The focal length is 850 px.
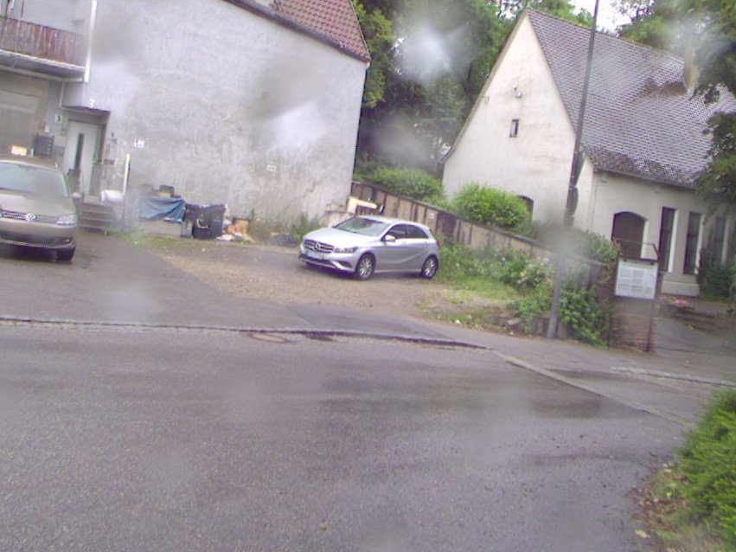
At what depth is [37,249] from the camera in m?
14.6

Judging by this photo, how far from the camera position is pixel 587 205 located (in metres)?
30.4

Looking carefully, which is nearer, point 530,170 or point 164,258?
point 164,258

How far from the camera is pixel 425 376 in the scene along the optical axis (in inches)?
416

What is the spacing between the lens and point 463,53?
198 ft

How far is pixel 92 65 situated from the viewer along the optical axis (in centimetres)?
2397

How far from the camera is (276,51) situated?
2675 centimetres

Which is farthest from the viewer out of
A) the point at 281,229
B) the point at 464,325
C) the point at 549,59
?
the point at 549,59

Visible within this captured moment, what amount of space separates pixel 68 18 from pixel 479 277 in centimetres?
1400

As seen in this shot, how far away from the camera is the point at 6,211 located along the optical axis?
14427mm

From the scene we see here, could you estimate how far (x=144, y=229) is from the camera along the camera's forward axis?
74.2 ft

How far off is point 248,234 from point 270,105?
4030 mm

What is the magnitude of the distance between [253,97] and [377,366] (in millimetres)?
17669

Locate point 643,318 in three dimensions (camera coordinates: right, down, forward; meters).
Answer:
(6.27, 0.91, 19.68)

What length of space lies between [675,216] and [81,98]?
71.6 ft

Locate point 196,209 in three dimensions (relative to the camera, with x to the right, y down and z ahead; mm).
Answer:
(-5111, -1905, 25313)

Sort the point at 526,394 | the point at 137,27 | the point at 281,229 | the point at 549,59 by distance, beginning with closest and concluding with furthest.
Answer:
the point at 526,394 → the point at 137,27 → the point at 281,229 → the point at 549,59

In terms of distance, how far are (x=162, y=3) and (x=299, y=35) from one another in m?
4.58

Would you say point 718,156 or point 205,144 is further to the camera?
point 718,156

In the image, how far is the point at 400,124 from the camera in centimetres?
5085

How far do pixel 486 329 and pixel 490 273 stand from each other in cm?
442

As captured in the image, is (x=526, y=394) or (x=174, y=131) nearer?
(x=526, y=394)

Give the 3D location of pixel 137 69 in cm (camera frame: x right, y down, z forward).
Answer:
(-681, -584, 2466)
